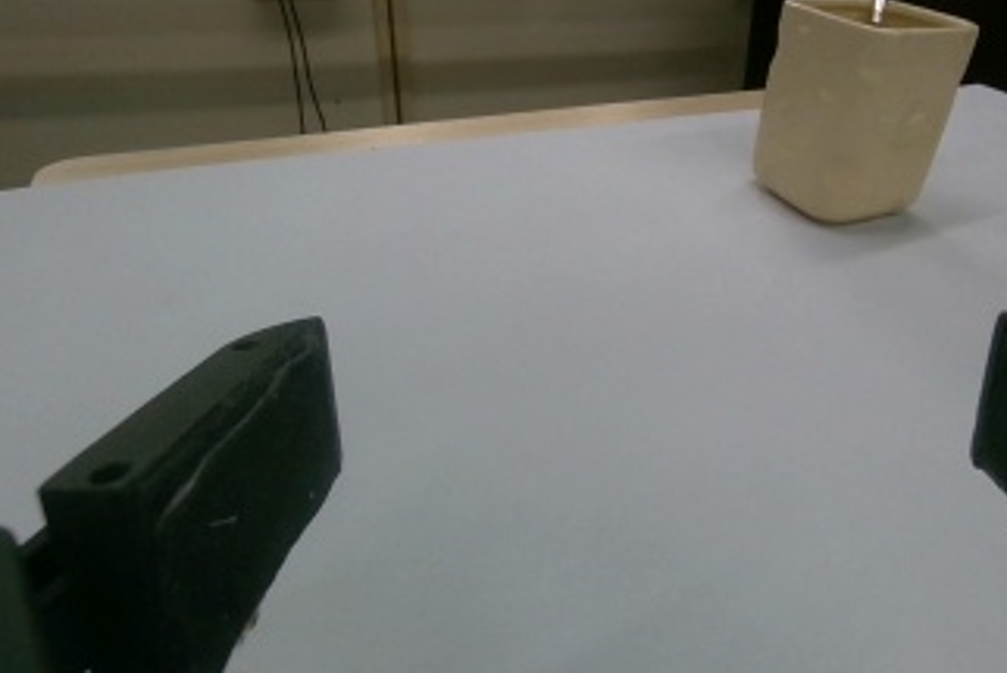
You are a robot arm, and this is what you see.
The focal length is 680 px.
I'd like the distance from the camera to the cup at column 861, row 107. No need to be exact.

Maybe 14 inches.

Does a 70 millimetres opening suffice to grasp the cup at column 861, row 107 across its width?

no

